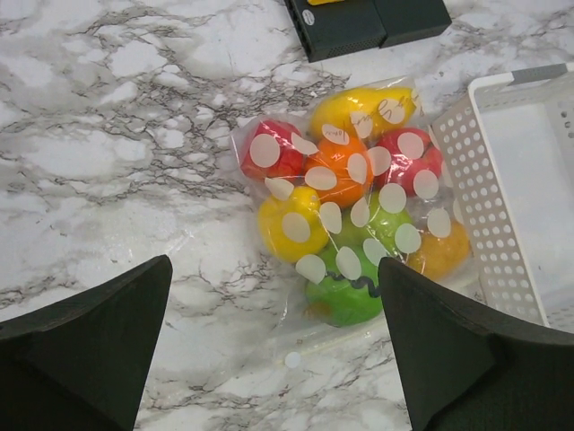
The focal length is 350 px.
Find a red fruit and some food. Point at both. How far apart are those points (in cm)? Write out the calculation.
Red fruit: at (413, 152), depth: about 35.5 cm
Food: at (291, 231), depth: about 32.0 cm
Offset across the image: about 14.6 cm
Depth offset = 35.5 - 32.0 = 3.5 cm
Total distance = sqrt(offset across the image^2 + depth offset^2) = sqrt(14.6^2 + 3.5^2) = 15.0 cm
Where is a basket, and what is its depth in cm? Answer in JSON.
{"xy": [505, 139], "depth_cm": 46.9}
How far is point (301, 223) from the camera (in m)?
0.31
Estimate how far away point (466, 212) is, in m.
0.42
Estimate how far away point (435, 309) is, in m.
0.09
